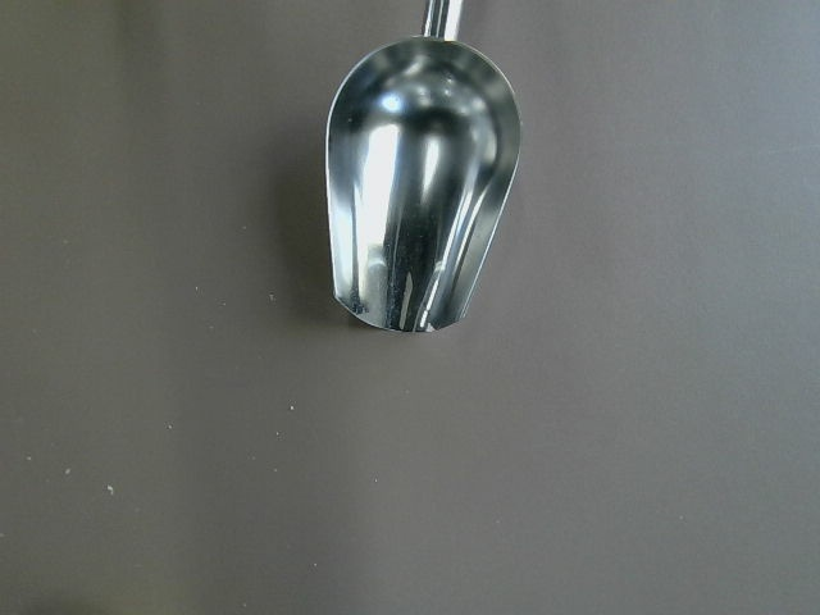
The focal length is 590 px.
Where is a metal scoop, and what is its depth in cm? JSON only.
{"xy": [423, 124], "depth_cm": 31.0}
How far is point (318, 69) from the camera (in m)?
0.341
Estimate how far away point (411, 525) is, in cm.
32.5
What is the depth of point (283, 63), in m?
0.342
